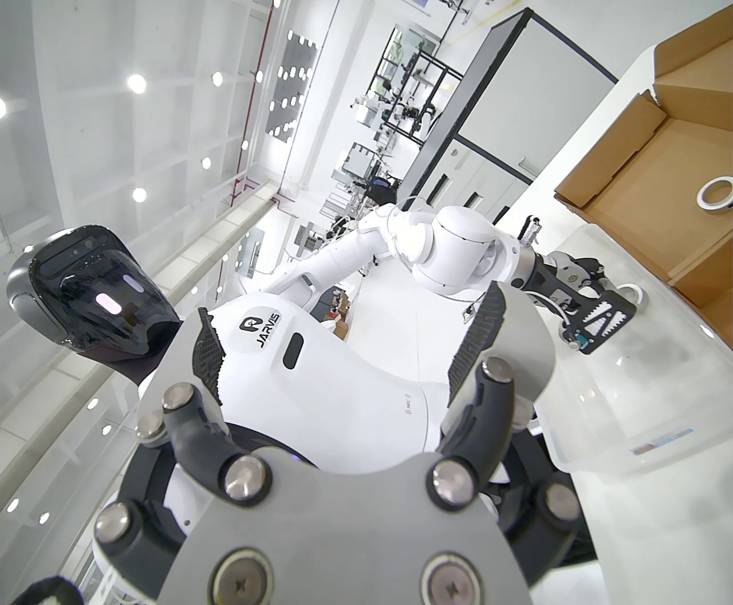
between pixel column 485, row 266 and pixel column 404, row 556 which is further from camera Pixel column 485, row 266.
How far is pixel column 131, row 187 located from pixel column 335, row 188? Roughly 3.37m.
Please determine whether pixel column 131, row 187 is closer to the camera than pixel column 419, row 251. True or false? False.
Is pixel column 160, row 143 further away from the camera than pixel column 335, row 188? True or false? False.
